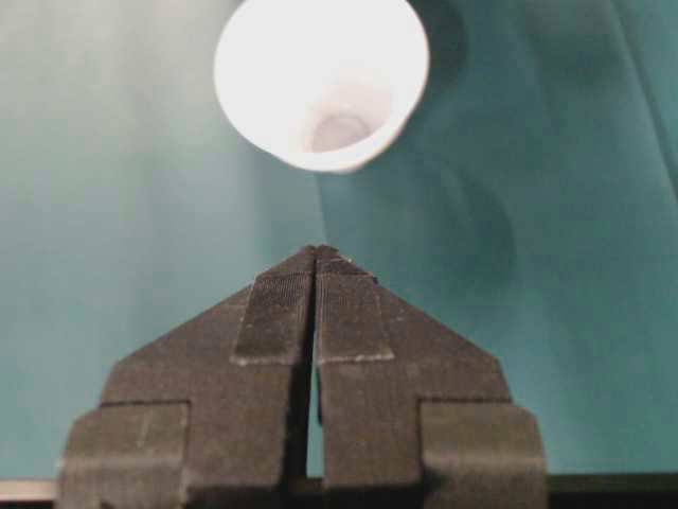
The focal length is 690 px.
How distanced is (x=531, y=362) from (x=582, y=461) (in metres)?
0.04

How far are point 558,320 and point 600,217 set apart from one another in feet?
0.16

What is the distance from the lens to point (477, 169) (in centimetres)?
31.4

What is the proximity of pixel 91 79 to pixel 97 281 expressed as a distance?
0.11 meters

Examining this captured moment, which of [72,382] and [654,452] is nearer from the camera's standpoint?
[654,452]

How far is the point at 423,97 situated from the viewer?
32.6 cm

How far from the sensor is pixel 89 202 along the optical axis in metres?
0.35

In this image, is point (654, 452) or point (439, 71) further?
point (439, 71)

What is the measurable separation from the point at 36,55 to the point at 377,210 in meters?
0.21

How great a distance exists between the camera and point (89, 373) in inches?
12.88

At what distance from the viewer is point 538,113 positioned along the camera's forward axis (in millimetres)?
314

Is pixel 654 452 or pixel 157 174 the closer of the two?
pixel 654 452

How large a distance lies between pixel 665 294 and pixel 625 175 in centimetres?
5.4

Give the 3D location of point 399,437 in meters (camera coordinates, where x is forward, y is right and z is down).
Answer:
(0.079, 0.007, 0.020)

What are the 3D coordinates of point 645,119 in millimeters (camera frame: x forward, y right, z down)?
(306, 138, -65)

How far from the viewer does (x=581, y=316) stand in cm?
29.3

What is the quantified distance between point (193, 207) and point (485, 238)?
14.0 cm

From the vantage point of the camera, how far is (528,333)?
29.5 centimetres

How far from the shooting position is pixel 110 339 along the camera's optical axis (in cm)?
32.8

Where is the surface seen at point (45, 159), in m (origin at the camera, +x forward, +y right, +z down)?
(0.355, -0.149, -0.054)

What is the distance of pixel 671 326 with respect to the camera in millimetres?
286
